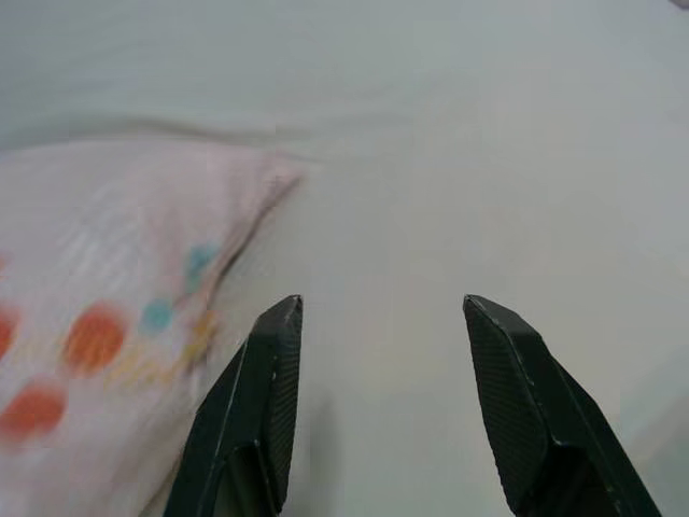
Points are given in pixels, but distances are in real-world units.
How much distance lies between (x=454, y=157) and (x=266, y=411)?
312mm

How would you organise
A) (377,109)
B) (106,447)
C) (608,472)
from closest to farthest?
(608,472) → (106,447) → (377,109)

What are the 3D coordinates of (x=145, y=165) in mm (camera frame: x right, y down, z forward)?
(-173, -76, 379)

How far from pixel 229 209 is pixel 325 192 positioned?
0.079 m

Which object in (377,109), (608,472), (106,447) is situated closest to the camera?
(608,472)

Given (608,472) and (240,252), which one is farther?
(240,252)

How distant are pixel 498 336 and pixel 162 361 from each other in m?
0.257

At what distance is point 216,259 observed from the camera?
338 mm

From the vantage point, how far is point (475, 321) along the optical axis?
106 millimetres

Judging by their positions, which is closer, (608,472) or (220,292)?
(608,472)

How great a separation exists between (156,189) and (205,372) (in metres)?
0.154

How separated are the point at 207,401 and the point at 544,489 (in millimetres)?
60

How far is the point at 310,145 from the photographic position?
37.6 cm

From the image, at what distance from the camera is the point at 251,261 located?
0.338 meters

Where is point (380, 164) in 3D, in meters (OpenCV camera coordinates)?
(0.029, -0.073, 0.358)

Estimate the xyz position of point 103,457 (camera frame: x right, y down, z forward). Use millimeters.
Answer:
(-145, 123, 261)

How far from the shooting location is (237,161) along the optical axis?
1.231 ft

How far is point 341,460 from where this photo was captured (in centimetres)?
25.4

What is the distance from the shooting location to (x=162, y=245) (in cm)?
32.5

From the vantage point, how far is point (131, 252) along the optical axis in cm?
31.5

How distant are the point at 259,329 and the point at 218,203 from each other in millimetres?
280

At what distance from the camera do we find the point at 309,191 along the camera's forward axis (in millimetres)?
356

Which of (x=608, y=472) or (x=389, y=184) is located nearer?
(x=608, y=472)
